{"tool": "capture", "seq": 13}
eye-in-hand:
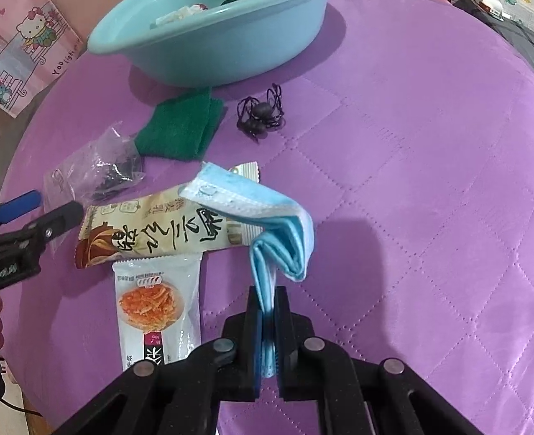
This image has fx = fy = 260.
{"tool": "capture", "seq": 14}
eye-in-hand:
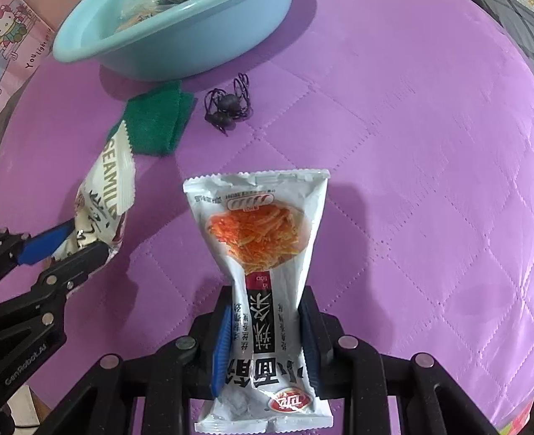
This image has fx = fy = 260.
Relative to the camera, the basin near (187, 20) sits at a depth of 11.2 cm.
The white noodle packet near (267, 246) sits 10.3 cm from the camera.
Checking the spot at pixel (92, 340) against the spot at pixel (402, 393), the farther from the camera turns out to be the spot at pixel (92, 340).
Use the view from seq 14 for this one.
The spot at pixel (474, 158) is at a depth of 12.6 cm.
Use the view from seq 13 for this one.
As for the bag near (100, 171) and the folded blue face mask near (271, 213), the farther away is the bag.
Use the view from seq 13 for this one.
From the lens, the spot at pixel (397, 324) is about 12.4 cm away.
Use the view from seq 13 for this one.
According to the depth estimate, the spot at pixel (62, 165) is 17.3 cm from the camera.
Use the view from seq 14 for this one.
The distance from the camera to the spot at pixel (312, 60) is 16.3 cm.
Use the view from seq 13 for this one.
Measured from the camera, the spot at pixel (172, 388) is 5.7 cm away.
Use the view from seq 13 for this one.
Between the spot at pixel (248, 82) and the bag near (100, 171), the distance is 14.9 cm.
